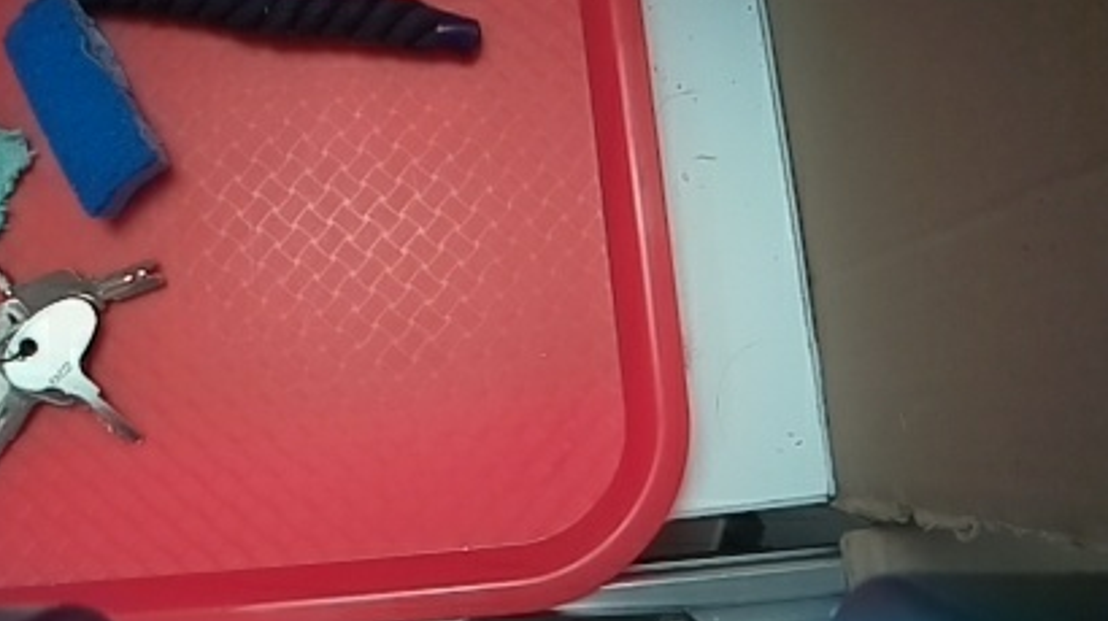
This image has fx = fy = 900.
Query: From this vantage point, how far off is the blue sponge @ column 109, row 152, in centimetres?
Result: 28
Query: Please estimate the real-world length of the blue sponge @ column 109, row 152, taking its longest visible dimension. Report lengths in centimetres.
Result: 7
